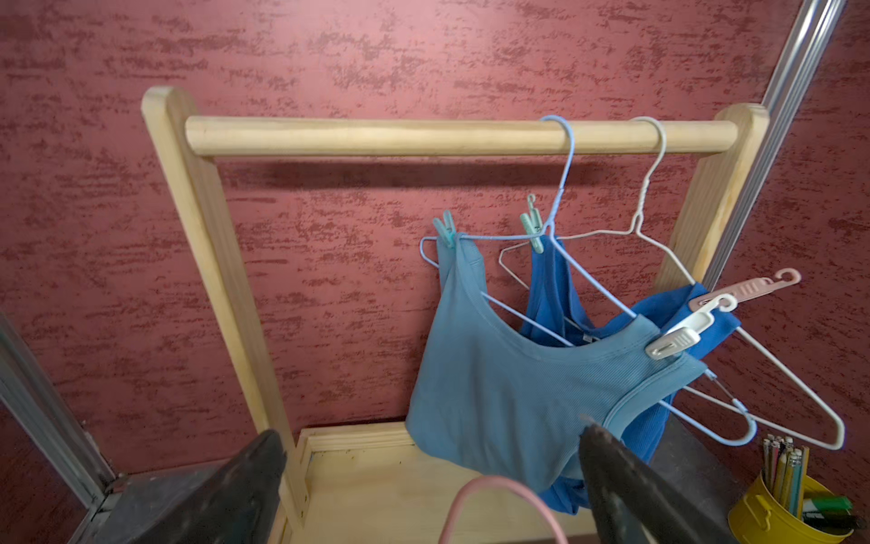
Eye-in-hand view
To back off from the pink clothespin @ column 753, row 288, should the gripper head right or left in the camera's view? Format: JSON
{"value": "left"}
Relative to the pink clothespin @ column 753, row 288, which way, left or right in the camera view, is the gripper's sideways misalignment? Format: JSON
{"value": "left"}
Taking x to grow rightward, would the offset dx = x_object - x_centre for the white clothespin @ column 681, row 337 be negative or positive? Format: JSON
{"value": "positive"}
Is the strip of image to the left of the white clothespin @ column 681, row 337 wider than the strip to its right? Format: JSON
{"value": "yes"}
